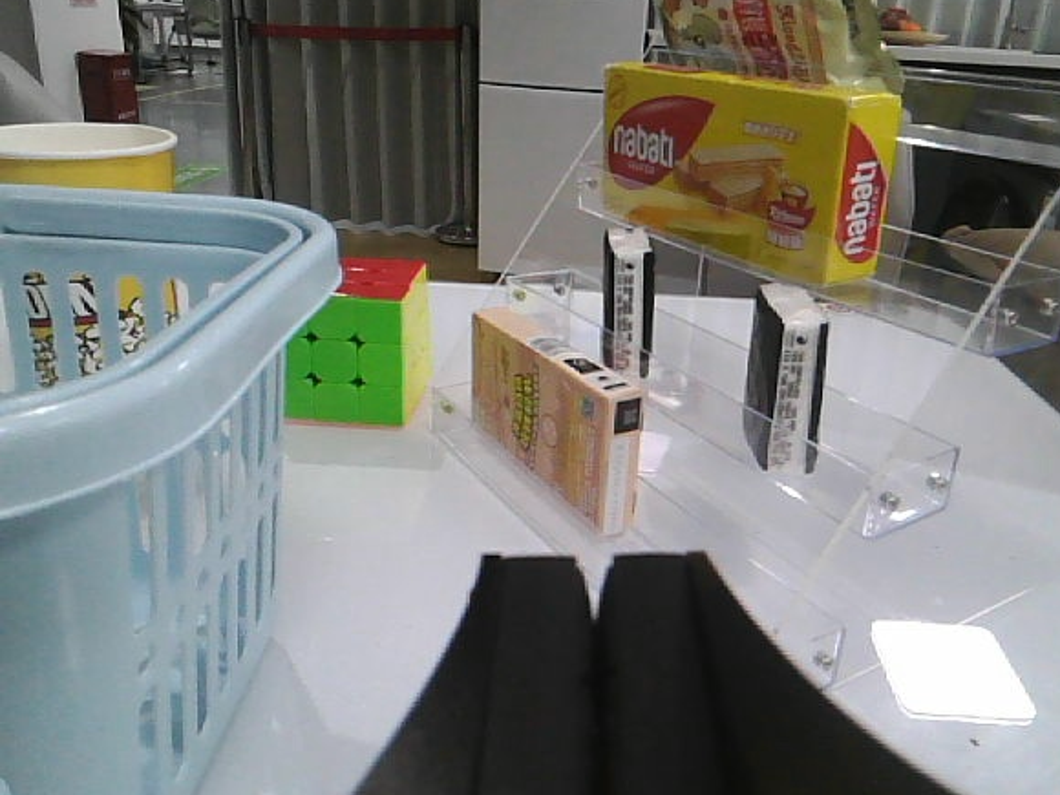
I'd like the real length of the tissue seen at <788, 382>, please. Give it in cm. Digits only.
8.3
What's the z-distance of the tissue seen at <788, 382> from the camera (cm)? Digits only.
39.8
